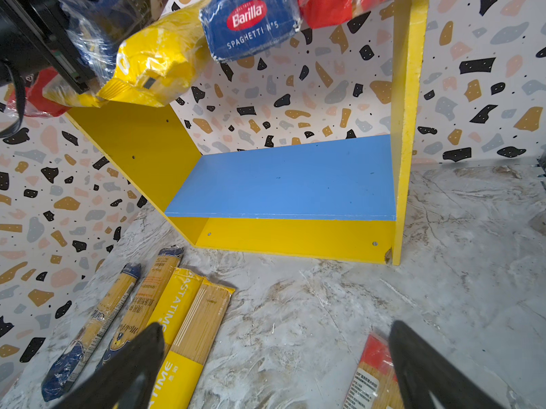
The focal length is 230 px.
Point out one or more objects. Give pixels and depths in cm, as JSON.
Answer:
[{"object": "shelf", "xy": [291, 177], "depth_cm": 47.5}, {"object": "counter", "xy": [451, 283], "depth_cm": 38.8}, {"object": "Barilla packet", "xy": [248, 28], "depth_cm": 15.9}]

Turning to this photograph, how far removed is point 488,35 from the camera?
1.277 feet

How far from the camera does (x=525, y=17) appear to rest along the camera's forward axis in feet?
1.19

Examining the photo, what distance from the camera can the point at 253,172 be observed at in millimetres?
531

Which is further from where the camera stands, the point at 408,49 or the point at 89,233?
the point at 89,233

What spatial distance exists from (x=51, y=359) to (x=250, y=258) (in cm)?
53.6

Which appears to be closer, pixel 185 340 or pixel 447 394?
pixel 447 394

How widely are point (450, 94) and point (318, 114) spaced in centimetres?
27.7

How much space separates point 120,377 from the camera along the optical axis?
0.07m

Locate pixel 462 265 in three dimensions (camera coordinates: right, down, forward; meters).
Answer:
(0.334, 0.101, 0.400)

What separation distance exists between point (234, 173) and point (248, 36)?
15.67 inches

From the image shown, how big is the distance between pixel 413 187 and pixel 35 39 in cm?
63.7

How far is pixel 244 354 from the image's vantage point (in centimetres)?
42.9

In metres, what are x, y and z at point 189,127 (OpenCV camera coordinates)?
(-0.262, -0.226, 0.728)

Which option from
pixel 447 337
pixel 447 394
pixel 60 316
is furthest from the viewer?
pixel 60 316

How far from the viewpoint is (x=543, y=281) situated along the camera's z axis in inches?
13.74

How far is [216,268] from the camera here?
0.58 m

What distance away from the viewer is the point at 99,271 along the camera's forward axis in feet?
2.35
